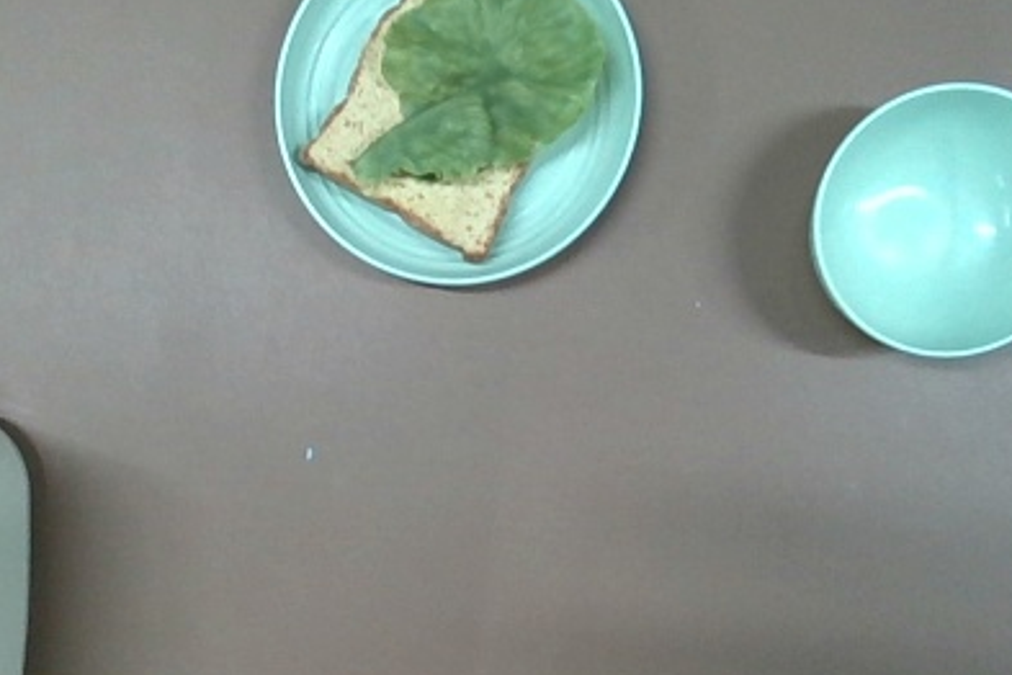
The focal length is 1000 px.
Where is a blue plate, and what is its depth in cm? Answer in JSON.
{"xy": [572, 181], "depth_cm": 55.4}
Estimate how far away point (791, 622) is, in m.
0.57
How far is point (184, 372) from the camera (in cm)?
59.1
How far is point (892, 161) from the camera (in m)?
0.53
